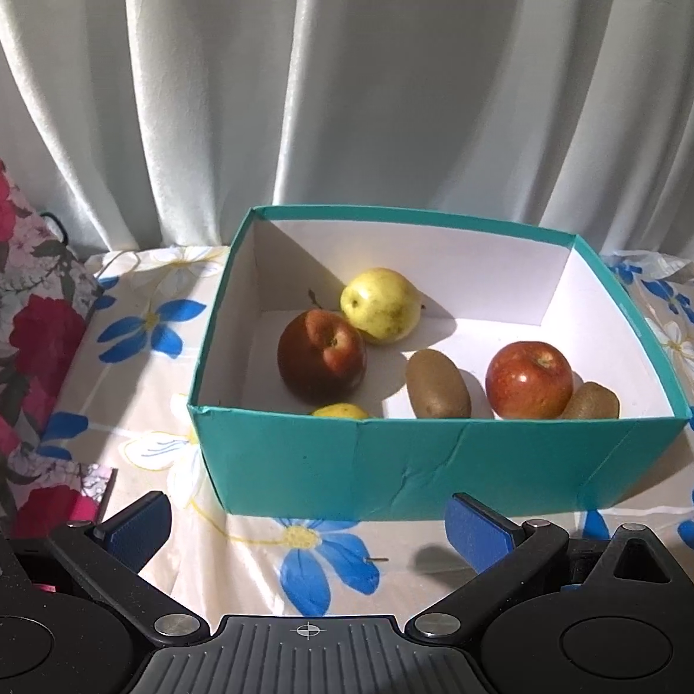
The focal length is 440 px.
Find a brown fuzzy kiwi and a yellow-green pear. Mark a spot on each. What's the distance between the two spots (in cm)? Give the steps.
Brown fuzzy kiwi: pixel (437, 384), depth ~ 29.3 cm
Yellow-green pear: pixel (381, 305), depth ~ 33.5 cm
Offset in the image plane ~ 7.0 cm
Depth offset = 33.5 - 29.3 = 4.2 cm
Straight-line distance = sqrt(offset in the image plane**2 + depth offset**2) = sqrt(7.0**2 + 4.2**2) = 8.2 cm
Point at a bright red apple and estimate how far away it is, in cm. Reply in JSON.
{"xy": [528, 378], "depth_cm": 28.2}
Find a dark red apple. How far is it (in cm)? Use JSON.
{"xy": [321, 357], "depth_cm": 30.2}
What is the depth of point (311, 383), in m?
0.308
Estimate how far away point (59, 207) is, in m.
0.439
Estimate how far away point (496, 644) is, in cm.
5.5
